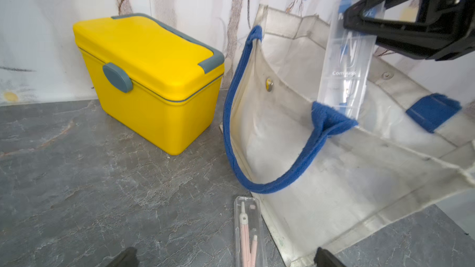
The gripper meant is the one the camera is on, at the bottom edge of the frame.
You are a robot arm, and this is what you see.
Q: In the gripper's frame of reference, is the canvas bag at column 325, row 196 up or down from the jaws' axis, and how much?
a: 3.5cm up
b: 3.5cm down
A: b
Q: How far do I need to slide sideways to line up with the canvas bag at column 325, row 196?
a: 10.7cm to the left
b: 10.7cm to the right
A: b
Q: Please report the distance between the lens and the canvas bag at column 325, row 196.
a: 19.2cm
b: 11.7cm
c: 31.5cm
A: a
